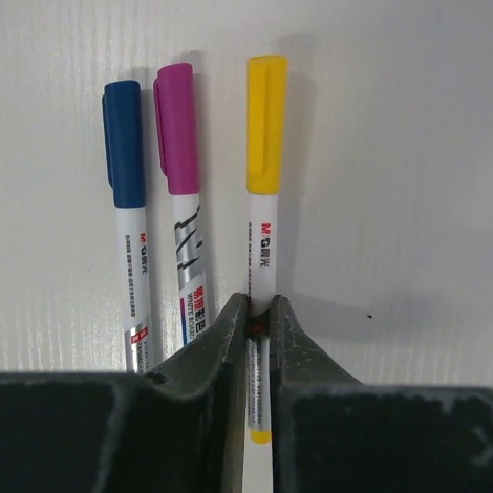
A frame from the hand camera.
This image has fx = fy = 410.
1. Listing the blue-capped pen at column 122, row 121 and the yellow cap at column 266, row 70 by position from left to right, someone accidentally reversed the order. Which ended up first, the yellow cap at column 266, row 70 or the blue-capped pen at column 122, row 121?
the yellow cap
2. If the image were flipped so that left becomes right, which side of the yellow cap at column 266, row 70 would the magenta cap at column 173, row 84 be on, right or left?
right
